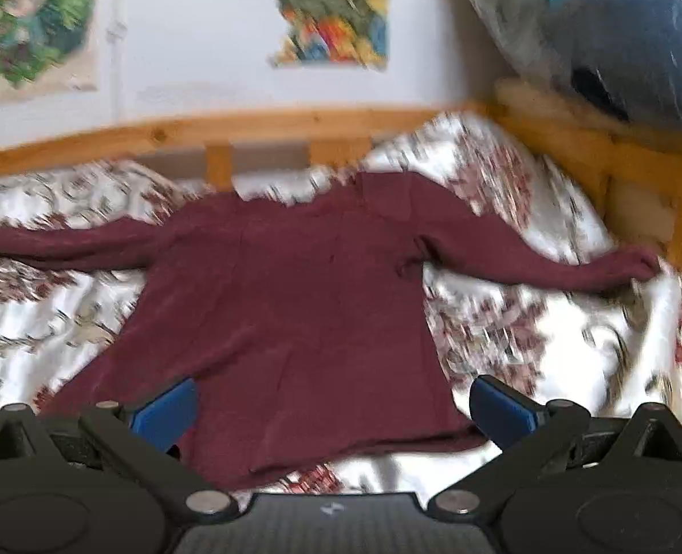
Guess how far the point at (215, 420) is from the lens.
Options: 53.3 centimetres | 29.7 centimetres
29.7 centimetres
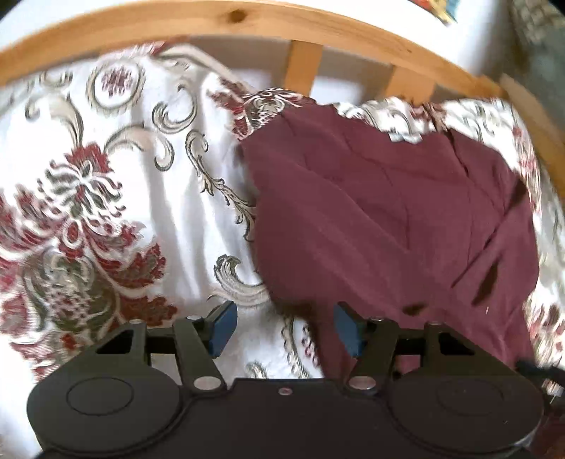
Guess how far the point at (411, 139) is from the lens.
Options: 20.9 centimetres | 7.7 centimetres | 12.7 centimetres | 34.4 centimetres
34.4 centimetres
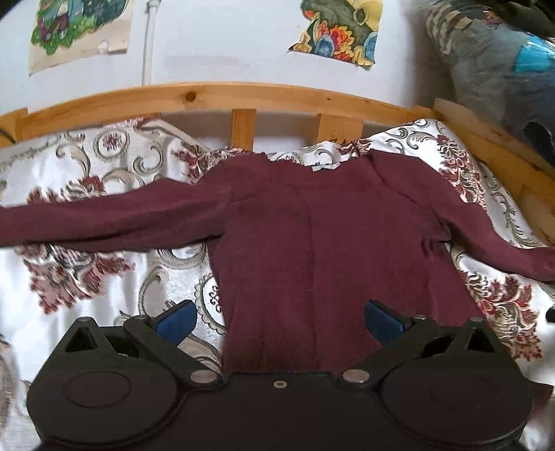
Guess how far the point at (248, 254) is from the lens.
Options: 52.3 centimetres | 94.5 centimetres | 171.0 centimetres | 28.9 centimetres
28.9 centimetres
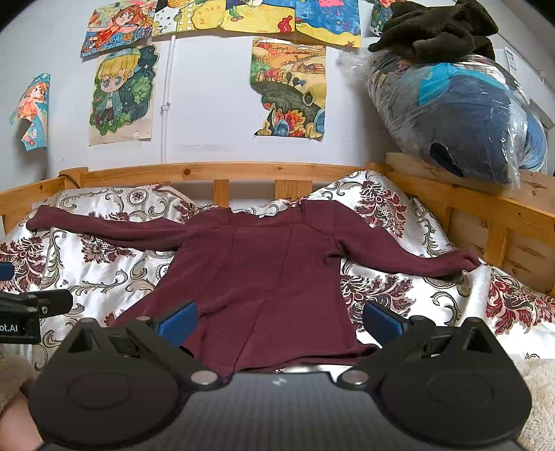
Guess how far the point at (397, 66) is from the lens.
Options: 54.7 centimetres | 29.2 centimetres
54.7 centimetres
